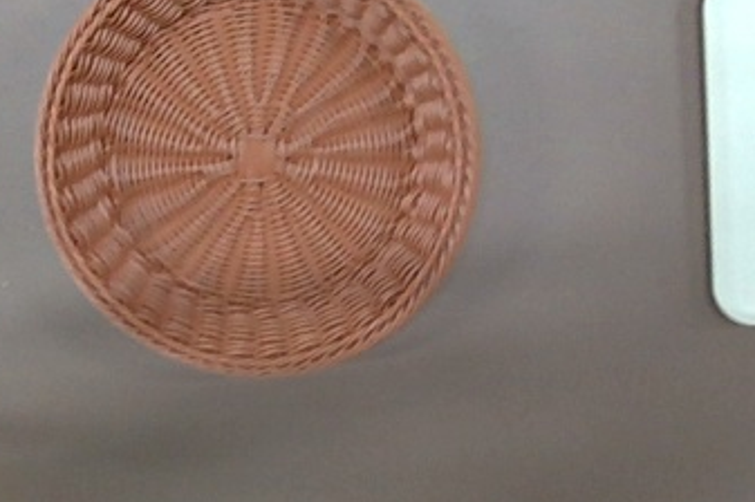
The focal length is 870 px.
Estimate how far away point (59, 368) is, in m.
0.660
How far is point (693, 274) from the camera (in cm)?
64.7
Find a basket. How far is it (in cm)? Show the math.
Pixel: (256, 151)
Edges: (38, 135), (475, 171)
Size in pixels = √((475 - 38)² + (171 - 135)²) = 438 px
Physical size ≈ 28.9 cm
Distance from the camera = focal length × physical size / size in pixels = 870 × 28.9 / 438 = 57.4 cm
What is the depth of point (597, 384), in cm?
66.4
